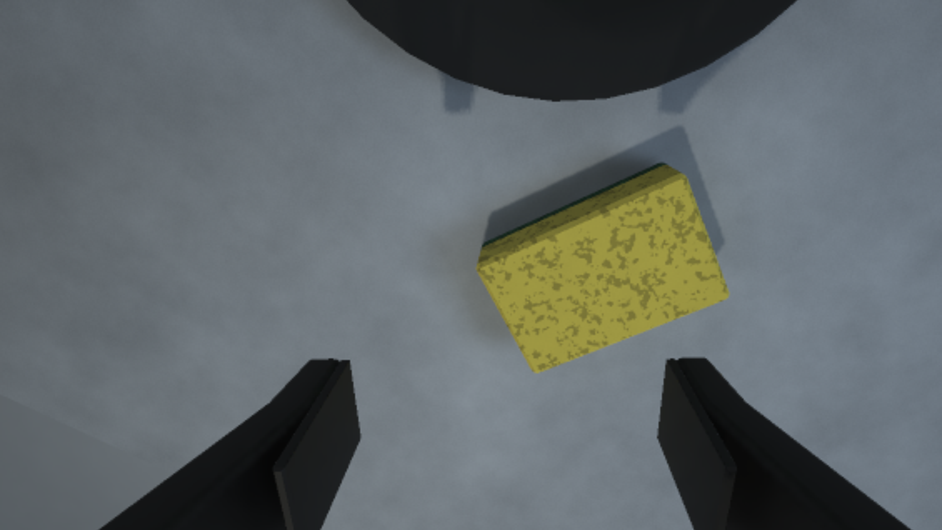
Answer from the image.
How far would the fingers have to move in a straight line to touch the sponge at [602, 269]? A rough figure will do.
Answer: 4 in
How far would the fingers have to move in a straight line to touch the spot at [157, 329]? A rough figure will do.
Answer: 10 in
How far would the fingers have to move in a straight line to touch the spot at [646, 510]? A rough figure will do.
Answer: 9 in
